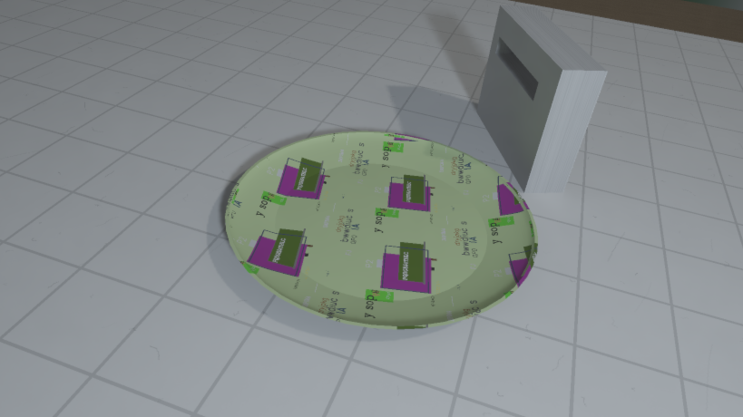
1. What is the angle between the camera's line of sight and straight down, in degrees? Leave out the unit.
52
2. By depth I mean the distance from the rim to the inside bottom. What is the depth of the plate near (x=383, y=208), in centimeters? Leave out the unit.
1.1
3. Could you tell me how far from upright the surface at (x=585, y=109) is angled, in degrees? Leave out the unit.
0
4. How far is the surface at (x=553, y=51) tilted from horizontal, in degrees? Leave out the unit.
0
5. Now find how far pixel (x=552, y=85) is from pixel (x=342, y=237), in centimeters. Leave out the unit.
16.4
